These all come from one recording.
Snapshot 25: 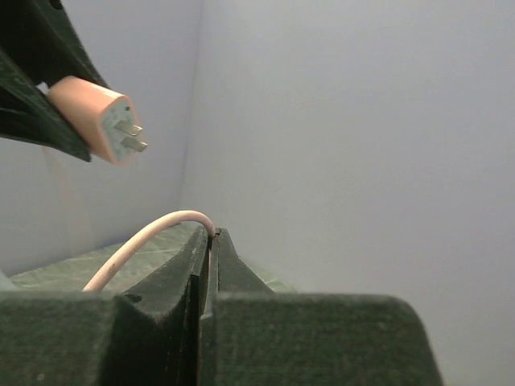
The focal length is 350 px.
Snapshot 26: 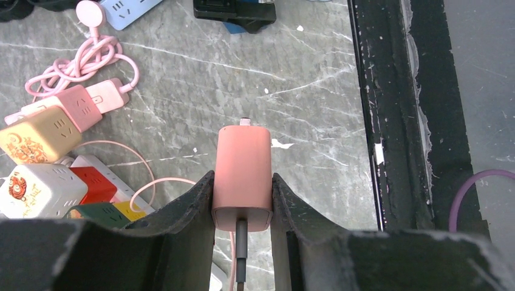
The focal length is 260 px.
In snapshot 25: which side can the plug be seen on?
left
